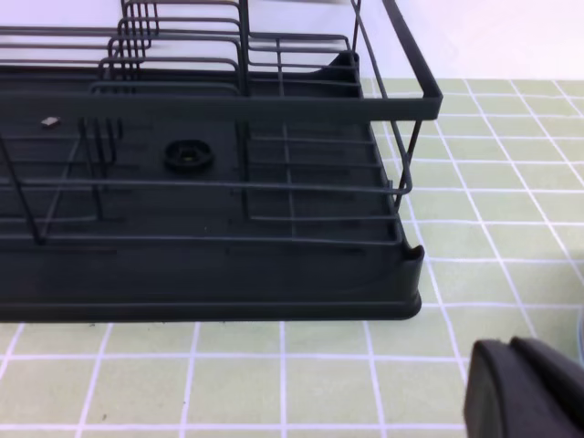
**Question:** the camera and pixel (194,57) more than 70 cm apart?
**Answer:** no

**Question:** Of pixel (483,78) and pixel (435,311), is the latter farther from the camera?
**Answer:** no

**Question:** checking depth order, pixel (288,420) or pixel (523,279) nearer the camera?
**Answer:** pixel (288,420)

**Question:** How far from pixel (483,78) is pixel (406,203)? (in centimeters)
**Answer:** 25.2 cm

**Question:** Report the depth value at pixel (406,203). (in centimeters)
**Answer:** 40.8 cm

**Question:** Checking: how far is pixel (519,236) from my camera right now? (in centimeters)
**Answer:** 39.1 cm

